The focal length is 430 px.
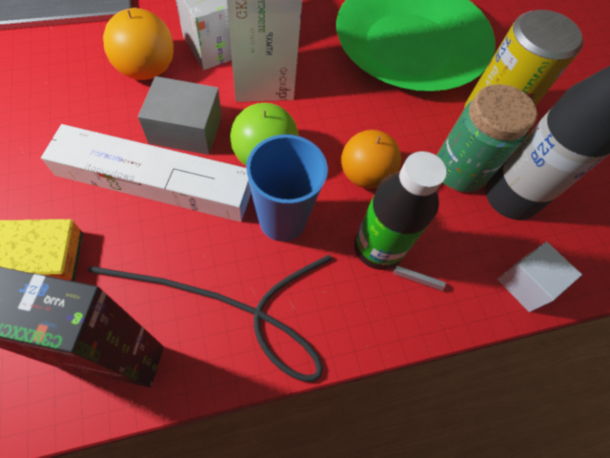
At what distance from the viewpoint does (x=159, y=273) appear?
41.5 cm

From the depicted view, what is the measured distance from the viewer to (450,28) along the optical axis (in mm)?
591

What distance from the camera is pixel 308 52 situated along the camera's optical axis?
0.56 meters

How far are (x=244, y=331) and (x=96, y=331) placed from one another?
0.575 ft

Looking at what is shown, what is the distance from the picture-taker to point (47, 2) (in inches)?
21.61

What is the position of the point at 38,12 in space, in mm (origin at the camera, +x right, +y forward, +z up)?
(-345, 540, 280)

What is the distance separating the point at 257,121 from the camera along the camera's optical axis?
42.4 centimetres

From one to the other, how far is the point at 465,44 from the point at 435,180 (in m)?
0.35

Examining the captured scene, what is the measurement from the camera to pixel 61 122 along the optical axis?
483 millimetres

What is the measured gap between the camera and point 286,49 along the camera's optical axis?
0.45 m

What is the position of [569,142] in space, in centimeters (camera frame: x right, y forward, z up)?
(21.6, 36.9, 7.1)

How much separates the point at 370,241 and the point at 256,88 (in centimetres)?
23.2

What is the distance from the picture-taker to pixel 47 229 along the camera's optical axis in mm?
394

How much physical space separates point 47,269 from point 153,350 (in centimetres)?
12.7

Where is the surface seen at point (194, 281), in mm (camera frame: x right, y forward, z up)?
(-107, 415, -52)

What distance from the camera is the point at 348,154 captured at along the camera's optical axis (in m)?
0.44

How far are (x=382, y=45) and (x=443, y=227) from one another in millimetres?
264

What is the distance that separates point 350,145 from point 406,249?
12.3 centimetres

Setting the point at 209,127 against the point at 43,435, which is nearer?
the point at 43,435
